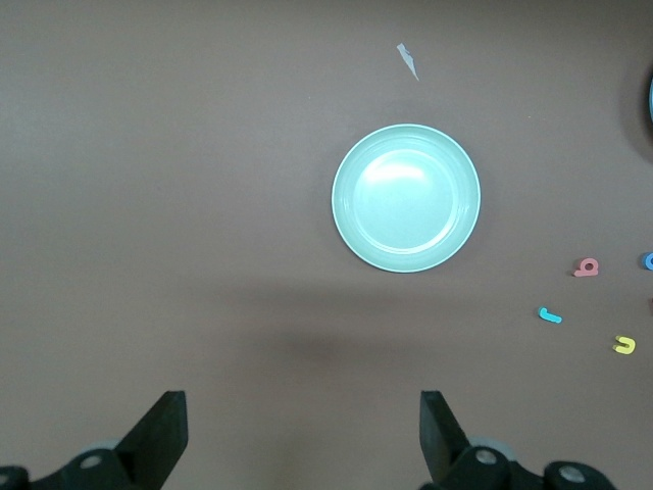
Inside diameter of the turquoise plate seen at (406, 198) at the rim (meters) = 0.185 m
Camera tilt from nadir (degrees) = 6°
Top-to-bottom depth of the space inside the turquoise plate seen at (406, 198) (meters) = 0.016 m
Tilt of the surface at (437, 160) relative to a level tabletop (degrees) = 12°
